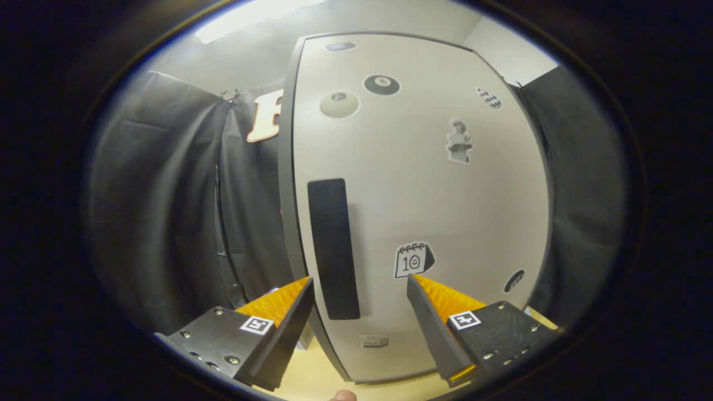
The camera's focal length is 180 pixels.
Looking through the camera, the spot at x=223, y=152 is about 706 mm away.
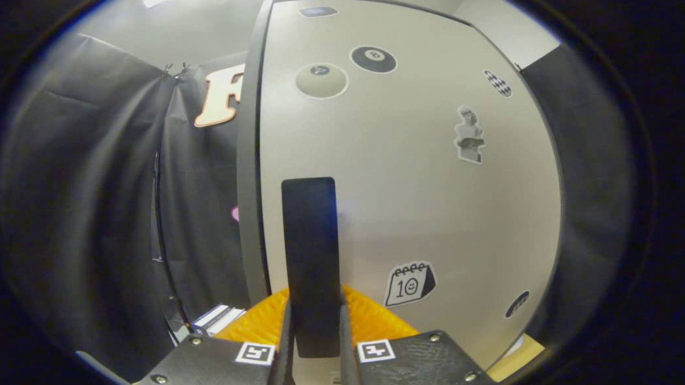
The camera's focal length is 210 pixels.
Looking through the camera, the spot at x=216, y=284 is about 686 mm away.
